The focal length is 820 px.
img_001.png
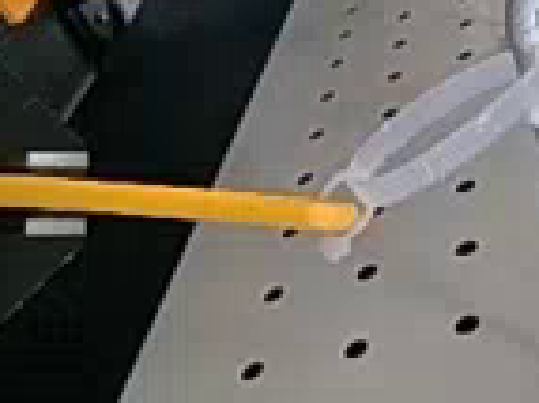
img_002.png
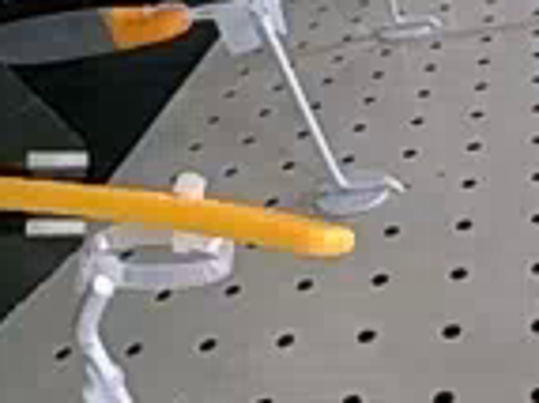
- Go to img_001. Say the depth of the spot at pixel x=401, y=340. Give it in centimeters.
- 20.6 cm
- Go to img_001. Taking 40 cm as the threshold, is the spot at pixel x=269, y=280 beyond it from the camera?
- no
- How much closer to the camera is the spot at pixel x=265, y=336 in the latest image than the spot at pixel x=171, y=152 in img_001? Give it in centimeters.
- 28.0 cm
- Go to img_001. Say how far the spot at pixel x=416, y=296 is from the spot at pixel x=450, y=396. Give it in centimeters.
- 3.9 cm
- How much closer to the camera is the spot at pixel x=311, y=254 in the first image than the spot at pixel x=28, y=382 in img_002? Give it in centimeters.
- 6.3 cm
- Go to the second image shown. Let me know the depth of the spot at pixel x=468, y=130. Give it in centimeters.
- 37.6 cm
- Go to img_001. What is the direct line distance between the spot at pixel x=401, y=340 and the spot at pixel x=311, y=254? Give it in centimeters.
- 5.6 cm
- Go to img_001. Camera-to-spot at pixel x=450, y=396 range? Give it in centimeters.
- 18.3 cm
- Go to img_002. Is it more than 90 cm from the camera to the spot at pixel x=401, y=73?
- no
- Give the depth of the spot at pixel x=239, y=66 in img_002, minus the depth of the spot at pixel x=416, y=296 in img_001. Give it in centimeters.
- 30.6 cm
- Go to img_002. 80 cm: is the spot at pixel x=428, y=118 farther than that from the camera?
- no
